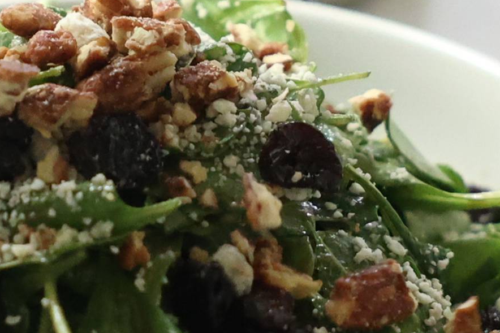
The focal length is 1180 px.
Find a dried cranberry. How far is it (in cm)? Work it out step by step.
Position in the image: (118, 153)
Edge pixels: (79, 130), (158, 177)
Apparent size = √((158 - 79)² + (177 - 130)²) = 92 px
True size ≈ 1.7 cm
Distance = focal length · true size / apparent size = 1180 · 1.7 / 92 = 21.8 cm
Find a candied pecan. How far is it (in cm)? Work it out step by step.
Position in the image: (130, 81)
Edge pixels: (83, 91), (177, 60)
Apparent size = √((177 - 83)² + (91 - 60)²) = 99 px
True size ≈ 1.9 cm
Distance = focal length · true size / apparent size = 1180 · 1.9 / 99 = 22.6 cm
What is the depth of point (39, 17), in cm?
25.3
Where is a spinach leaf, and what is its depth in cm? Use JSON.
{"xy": [237, 11], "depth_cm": 31.8}
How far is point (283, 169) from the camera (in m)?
0.24
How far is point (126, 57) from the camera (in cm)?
23.2
